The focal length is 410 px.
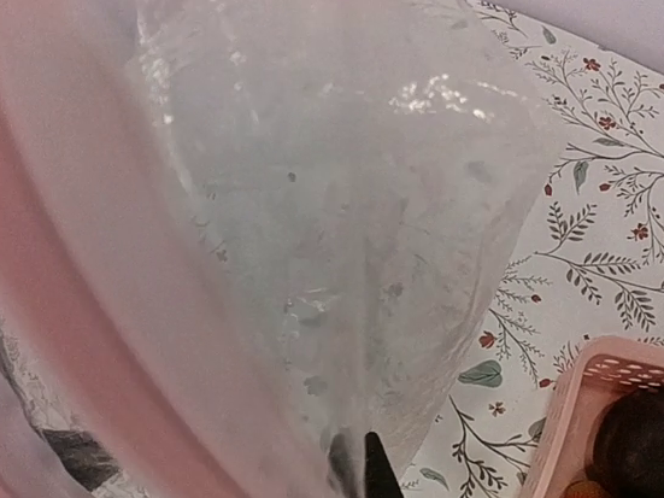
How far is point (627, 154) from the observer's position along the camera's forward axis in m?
0.282

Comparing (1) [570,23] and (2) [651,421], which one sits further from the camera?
(1) [570,23]

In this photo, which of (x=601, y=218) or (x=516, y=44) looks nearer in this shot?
(x=601, y=218)

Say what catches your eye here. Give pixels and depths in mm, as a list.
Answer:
- pink basket [577,433]: 224 mm

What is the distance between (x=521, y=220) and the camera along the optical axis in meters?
0.293

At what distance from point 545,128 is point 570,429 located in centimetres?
24.5

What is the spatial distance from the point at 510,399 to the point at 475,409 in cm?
2.5

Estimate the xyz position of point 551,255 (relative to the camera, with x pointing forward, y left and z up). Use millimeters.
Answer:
(277, -163, -5)

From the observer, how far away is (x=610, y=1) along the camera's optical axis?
0.945 ft

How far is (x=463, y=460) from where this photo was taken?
0.808 ft

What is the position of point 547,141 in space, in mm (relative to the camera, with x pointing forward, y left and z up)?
(308, -183, 91)

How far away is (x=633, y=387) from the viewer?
0.208 metres

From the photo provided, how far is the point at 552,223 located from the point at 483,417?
0.154 meters

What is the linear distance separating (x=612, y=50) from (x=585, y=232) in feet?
0.745

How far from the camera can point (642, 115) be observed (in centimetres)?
28.8

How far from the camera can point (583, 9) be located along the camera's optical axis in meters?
0.319

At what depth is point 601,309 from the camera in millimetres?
251

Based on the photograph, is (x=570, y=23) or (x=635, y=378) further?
(x=570, y=23)
